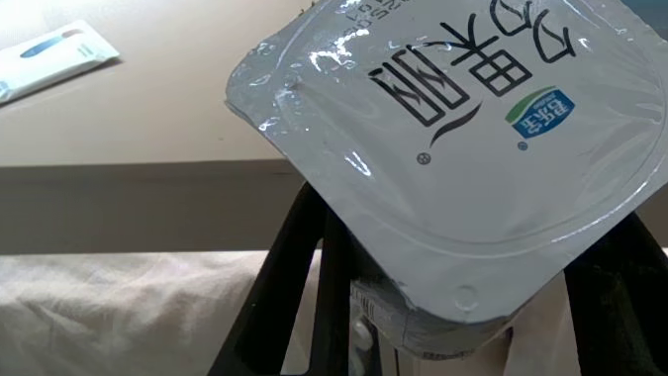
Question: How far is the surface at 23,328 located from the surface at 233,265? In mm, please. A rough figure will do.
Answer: Straight line: 279 mm.

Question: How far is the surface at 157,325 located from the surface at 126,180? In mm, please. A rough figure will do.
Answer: Straight line: 350 mm.

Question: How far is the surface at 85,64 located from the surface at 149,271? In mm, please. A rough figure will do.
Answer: Straight line: 313 mm.

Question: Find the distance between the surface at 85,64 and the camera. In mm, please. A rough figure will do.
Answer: Maybe 606 mm.

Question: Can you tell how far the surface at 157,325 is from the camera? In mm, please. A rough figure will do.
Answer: The camera is 801 mm from the surface at 157,325.

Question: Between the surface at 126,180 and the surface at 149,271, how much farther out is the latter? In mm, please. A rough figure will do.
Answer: 333 mm farther.

